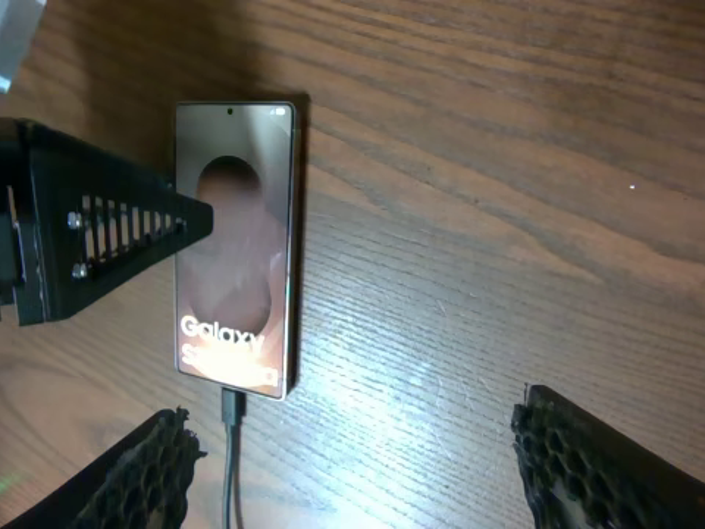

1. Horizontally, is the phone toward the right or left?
Left
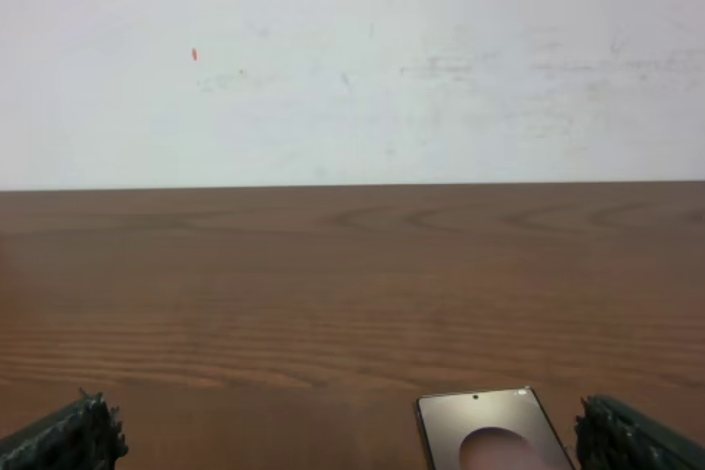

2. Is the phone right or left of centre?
Right
